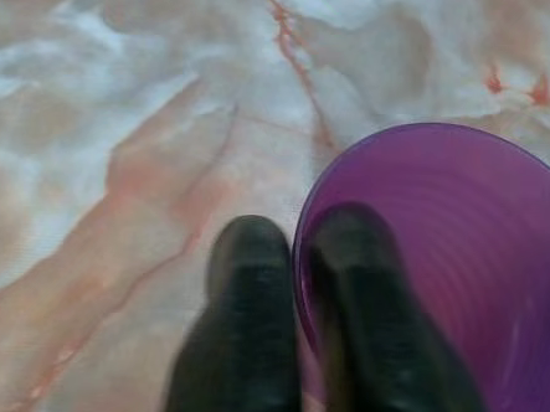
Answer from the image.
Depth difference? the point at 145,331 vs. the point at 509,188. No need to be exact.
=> 46 mm.
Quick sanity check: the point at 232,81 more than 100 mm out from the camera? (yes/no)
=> Yes.
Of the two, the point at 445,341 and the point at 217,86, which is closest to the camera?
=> The point at 445,341.
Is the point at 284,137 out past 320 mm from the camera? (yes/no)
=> No.
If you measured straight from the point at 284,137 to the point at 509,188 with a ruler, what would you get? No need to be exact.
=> 106 mm.
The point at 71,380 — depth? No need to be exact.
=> 167 mm.
